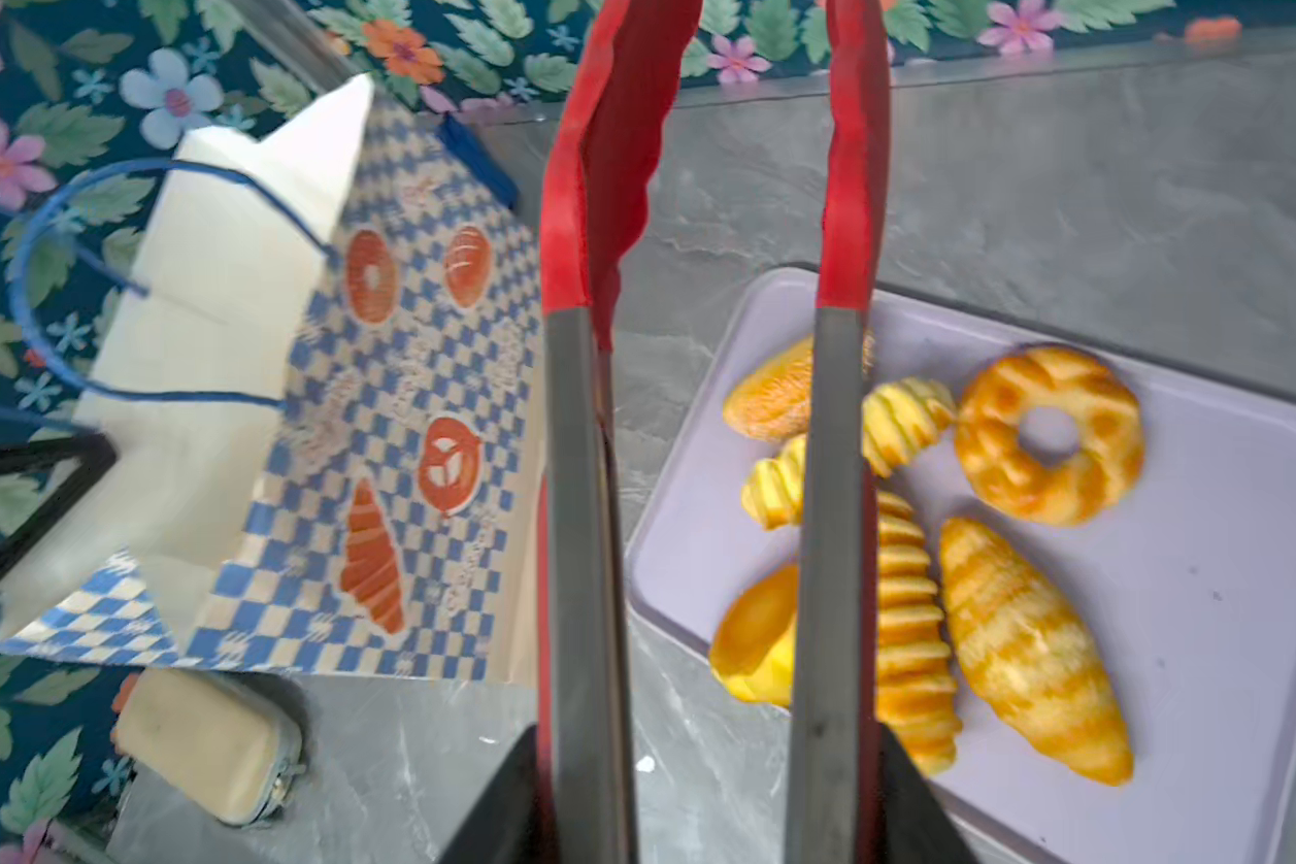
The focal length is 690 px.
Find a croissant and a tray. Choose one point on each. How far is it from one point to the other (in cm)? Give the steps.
Croissant: pixel (1031, 663), depth ~ 35.6 cm
Tray: pixel (1203, 573), depth ~ 38.1 cm
Offset across the image ~ 11.2 cm
Depth offset = 38.1 - 35.6 = 2.5 cm
Distance = sqrt(offset across the image**2 + depth offset**2) = sqrt(11.2**2 + 2.5**2) = 11.5 cm
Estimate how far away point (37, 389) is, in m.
0.599
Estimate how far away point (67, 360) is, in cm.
61.6
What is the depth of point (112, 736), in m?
0.657
